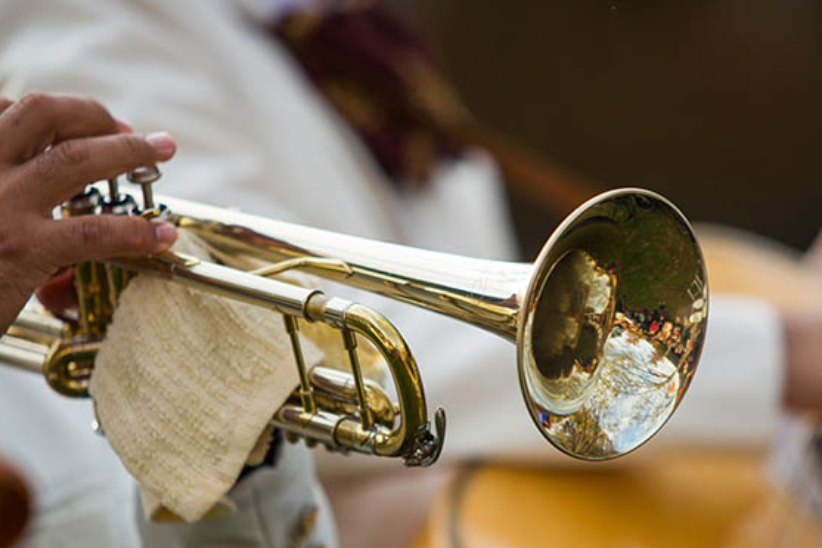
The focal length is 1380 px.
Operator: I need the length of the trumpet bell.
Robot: 0.120 meters
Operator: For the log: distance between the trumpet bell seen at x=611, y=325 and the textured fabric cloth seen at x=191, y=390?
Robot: 0.189 meters
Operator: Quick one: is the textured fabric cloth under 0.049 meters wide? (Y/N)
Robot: N
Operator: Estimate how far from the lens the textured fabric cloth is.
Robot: 0.617 meters
